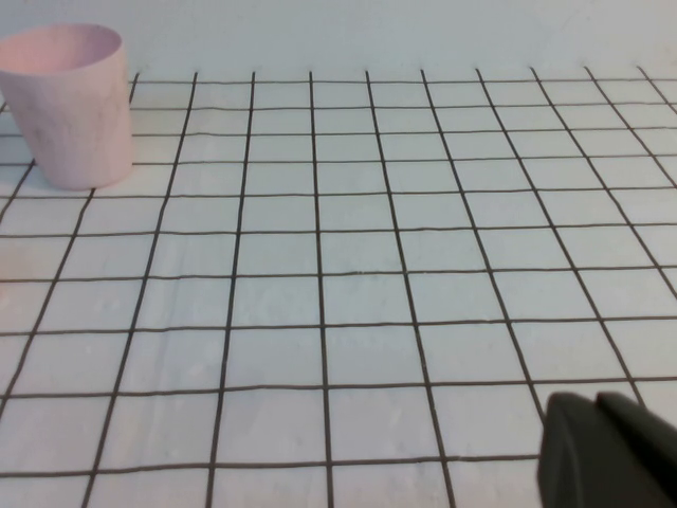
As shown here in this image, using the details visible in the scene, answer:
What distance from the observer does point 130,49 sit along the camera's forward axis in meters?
0.550

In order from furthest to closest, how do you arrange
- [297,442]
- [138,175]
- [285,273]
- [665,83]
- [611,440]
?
[665,83]
[138,175]
[285,273]
[297,442]
[611,440]

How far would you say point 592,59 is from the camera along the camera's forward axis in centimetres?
59.1

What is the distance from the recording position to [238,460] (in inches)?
11.38

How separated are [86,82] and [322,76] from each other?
0.238m

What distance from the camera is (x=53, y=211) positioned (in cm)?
41.9

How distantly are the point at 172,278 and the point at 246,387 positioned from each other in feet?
0.303

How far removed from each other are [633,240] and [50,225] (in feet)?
1.218

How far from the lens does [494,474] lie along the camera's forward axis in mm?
288

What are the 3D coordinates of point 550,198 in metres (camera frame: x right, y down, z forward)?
(0.153, -0.044, 0.445)

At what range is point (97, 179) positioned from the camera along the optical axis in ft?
1.428

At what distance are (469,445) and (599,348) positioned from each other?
10.0 cm

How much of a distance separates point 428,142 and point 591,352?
0.217 metres

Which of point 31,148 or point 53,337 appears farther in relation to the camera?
point 31,148

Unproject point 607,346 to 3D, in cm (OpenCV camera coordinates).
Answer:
(14.9, 4.6, 34.7)

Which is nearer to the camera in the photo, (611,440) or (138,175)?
(611,440)

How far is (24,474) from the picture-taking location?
282 millimetres

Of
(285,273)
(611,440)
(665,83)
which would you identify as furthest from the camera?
(665,83)

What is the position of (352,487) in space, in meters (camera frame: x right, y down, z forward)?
(0.010, 0.099, 0.282)

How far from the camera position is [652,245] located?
1.348ft

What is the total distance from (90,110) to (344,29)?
246 millimetres

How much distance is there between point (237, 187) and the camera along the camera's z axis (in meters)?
0.445

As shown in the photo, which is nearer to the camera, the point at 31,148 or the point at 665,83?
the point at 31,148
